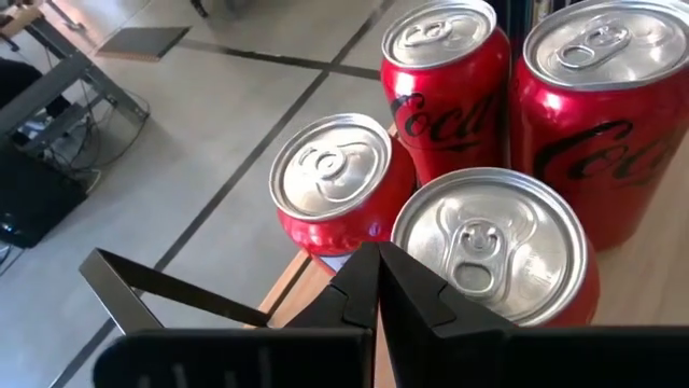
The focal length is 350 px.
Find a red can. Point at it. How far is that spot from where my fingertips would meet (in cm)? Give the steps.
Where the fingertips would meet: pixel (379, 258), depth ≈ 11.0 cm
Red can: pixel (342, 178), depth ≈ 13.1 cm
Ahead = object depth − fingertip depth = 13.1 − 11.0 = 2.1 cm
Right of the fingertips ≈ -1.2 cm
Down from the fingertips ≈ -2.6 cm
Straight-line distance = √(ahead² + right² + down²) = √(2.1² + (-1.2)² + (-2.6)²) = 3.6 cm
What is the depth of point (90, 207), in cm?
210.0
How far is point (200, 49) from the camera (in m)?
2.782
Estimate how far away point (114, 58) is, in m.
3.292
